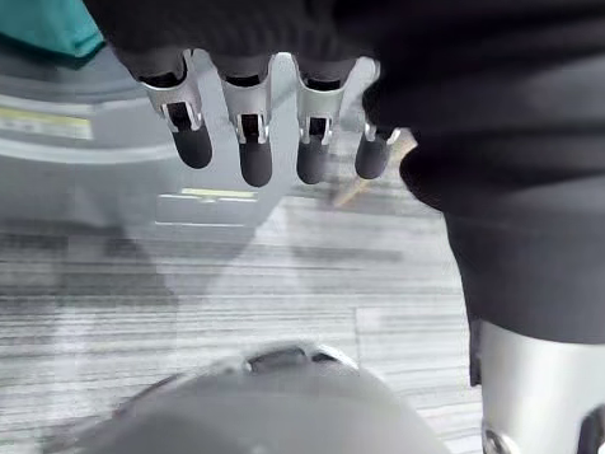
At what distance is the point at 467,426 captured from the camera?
0.650m

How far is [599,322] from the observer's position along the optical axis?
53 mm

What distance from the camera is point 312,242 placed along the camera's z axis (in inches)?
26.18

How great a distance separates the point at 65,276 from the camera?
541 millimetres

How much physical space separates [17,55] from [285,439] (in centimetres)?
32.4

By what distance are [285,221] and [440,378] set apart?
38.6 centimetres

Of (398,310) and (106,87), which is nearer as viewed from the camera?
(106,87)

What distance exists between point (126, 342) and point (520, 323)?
56.6 cm

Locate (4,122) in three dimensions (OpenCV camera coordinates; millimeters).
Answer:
(-246, -86, 336)

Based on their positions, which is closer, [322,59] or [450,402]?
[322,59]

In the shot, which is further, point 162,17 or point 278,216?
point 278,216

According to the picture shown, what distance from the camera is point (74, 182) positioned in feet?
1.460

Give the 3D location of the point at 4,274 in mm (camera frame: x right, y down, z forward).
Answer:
(-381, 60, 521)

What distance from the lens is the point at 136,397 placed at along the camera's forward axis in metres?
0.521

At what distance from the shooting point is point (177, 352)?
21.71 inches

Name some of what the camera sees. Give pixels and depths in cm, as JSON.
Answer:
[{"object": "machine", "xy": [66, 125], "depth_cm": 34.5}]

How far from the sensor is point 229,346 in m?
0.574

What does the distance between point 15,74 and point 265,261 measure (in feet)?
1.307
